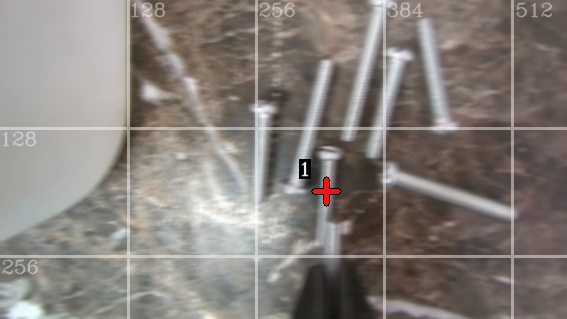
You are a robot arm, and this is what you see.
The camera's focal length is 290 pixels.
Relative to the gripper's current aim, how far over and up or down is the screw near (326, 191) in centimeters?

0.1 to the left and 2.4 up

